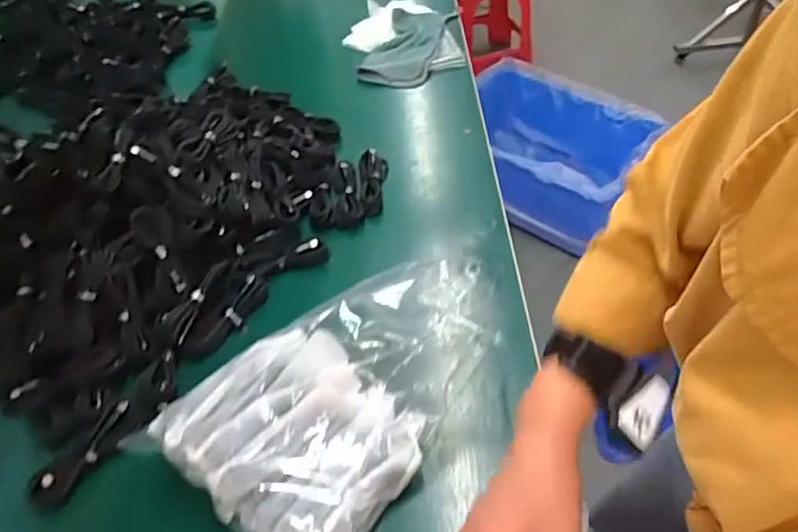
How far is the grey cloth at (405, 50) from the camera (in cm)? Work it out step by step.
Opposite edges: (362, 58), (462, 57)
Real size ≈ 17.6 cm
Apparent size = sqrt((462 - 362)^2 + (58 - 57)^2) = 100 px
Focal length ≈ 580 px
Depth = focal length * real size / apparent size = 580 * 17.6 / 100 = 102.1 cm
